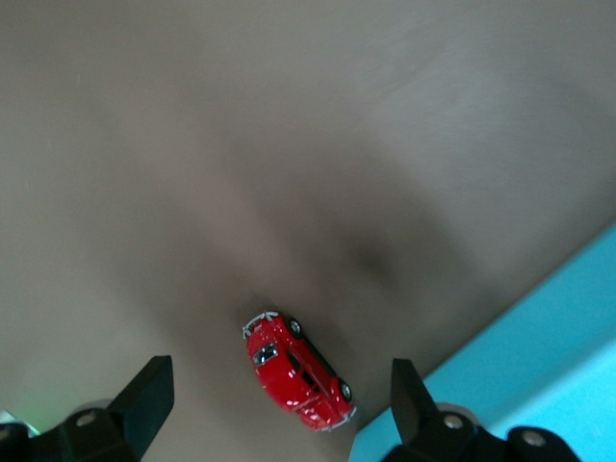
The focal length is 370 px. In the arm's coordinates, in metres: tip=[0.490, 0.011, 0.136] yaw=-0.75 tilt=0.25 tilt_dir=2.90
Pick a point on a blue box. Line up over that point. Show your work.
Blue box: pixel (558, 326)
Spot straight below the gripper: (333, 266)
Offset right in the image ≈ 0.140 m
Offset up in the image ≈ -0.006 m
Image right, in the arm's axes = (cos(yaw), sin(yaw)) = (cos(-0.75), sin(-0.75)) = (0.732, -0.682)
Image up, in the arm's axes = (-sin(yaw), cos(yaw)) = (0.682, 0.732)
Move = offset right * image right + offset up * image up = 0.140 * (0.732, -0.682) + (-0.006) * (0.682, 0.732) = (0.098, -0.100) m
New position = tip + move = (0.490, 0.011) + (0.098, -0.100) = (0.588, -0.089) m
Length of the move = sqrt(0.098^2 + (-0.100)^2) = 0.140 m
Lined up before moving (within 0.02 m)? 0.140 >= 0.02, so no
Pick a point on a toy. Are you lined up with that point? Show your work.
Toy: pixel (296, 372)
Spot straight below the gripper: (333, 266)
Offset right in the image ≈ -0.023 m
Offset up in the image ≈ -0.076 m
Image right, in the arm's axes = (cos(yaw), sin(yaw)) = (cos(-0.75), sin(-0.75)) = (0.732, -0.682)
Image up, in the arm's axes = (-sin(yaw), cos(yaw)) = (0.682, 0.732)
Move = offset right * image right + offset up * image up = -0.023 * (0.732, -0.682) + (-0.076) * (0.682, 0.732) = (-0.069, -0.040) m
New position = tip + move = (0.490, 0.011) + (-0.069, -0.040) = (0.421, -0.029) m
Length of the move = sqrt((-0.069)^2 + (-0.040)^2) = 0.080 m
Lined up (within 0.02 m)? 0.080 >= 0.02, so no
